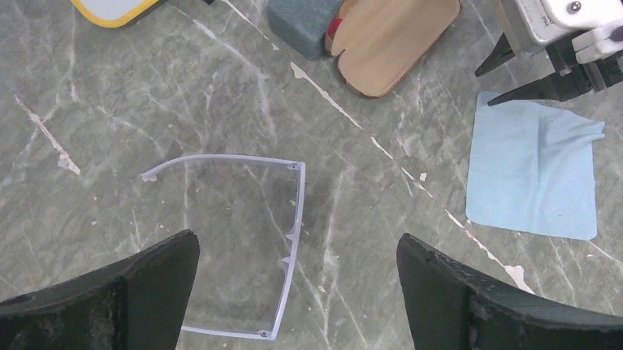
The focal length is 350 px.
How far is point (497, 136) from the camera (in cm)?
35.4
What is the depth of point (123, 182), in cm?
32.5
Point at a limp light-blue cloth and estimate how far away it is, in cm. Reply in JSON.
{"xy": [532, 183], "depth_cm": 34.6}
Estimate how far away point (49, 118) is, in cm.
33.4
